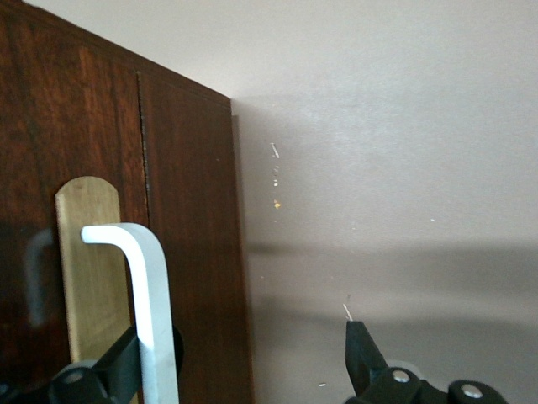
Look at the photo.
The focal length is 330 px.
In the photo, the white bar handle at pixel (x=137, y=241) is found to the left of the gripper.
